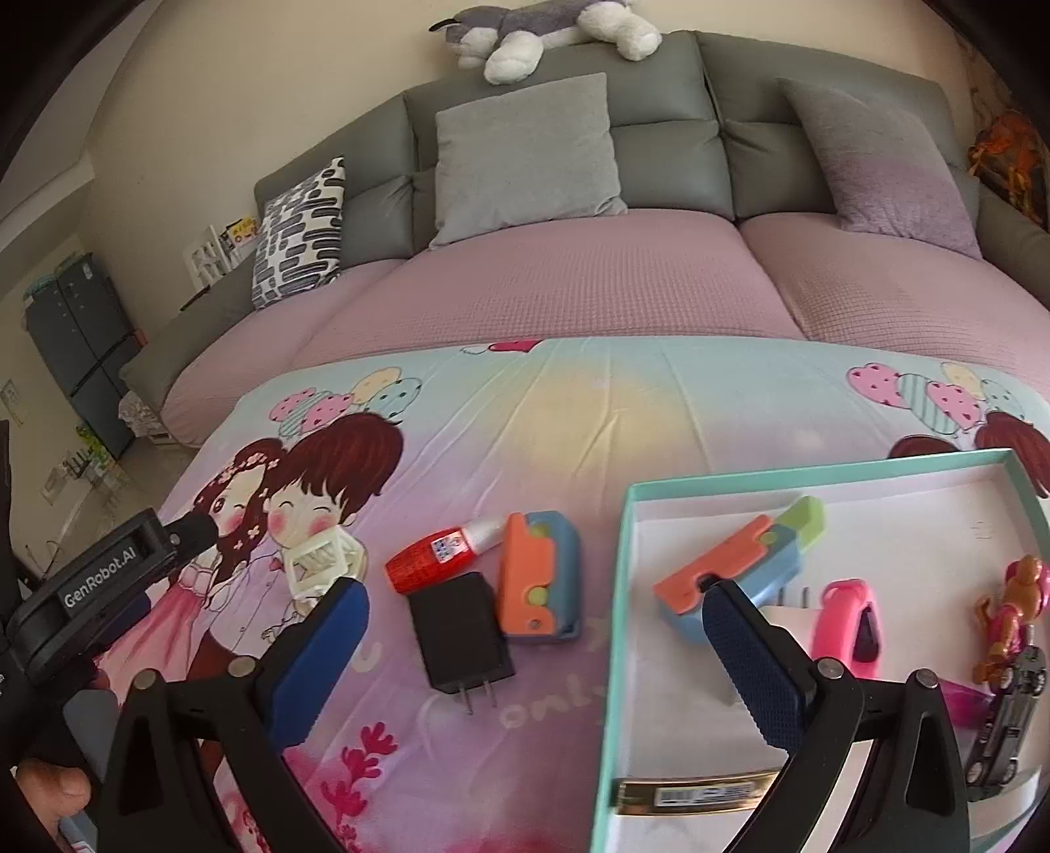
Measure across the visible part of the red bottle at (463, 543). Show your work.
Physical size ≈ 7.3 cm
Endpoints: (390, 580), (505, 523)
Size in the image = √((505 − 390)² + (580 − 523)²) = 128 px
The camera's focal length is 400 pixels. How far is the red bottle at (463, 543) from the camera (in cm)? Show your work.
Distance from the camera = focal length × physical size ÷ size in the image = 400 × 7.3 ÷ 128 = 22.8 cm
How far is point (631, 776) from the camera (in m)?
0.126
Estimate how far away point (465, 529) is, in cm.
22.1
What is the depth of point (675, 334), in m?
0.359
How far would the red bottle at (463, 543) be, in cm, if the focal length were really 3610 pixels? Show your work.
Distance from the camera = focal length × physical size ÷ size in the image = 3610 × 7.3 ÷ 128 = 205.9 cm
